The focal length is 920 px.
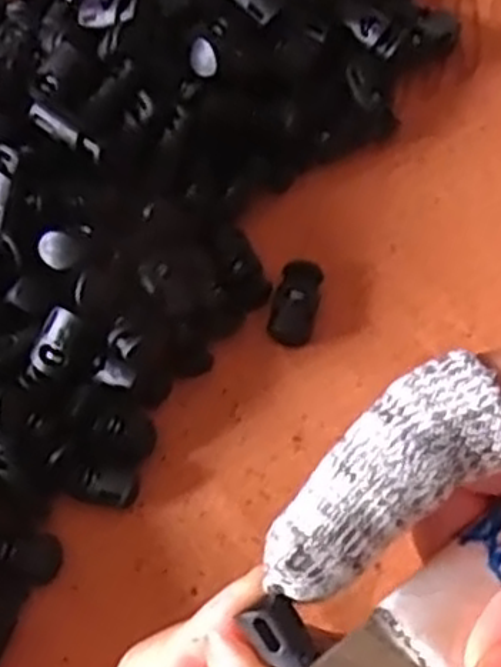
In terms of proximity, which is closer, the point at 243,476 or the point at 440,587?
the point at 440,587

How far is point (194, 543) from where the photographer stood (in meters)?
0.27

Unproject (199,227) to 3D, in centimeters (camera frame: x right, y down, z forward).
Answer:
(-1.6, -3.2, 30.1)

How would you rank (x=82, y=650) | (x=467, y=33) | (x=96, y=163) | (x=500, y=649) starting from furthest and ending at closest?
(x=467, y=33) > (x=96, y=163) > (x=82, y=650) > (x=500, y=649)

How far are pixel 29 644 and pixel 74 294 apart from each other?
0.10 m

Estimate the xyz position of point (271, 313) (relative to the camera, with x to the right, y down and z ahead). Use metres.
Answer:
(0.007, -0.006, 0.298)

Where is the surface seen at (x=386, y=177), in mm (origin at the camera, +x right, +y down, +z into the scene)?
(48, -54, 335)

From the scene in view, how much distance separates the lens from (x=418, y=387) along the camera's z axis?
163mm

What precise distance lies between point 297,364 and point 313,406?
1.6 cm

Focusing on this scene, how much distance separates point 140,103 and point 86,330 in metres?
0.07

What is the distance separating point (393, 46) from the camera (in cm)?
34.0

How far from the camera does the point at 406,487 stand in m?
0.16

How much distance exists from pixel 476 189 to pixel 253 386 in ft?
0.36

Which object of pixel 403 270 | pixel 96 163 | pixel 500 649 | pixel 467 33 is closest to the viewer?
pixel 500 649

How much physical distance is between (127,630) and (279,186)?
6.20 inches

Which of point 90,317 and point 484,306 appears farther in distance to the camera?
point 484,306

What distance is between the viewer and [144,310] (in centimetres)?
28.1

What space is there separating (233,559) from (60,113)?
0.14m

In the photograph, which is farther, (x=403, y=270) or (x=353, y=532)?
(x=403, y=270)

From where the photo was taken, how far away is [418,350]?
0.968ft

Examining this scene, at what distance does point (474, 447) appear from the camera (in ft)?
0.52

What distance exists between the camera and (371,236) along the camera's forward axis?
322mm

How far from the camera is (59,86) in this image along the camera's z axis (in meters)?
0.30
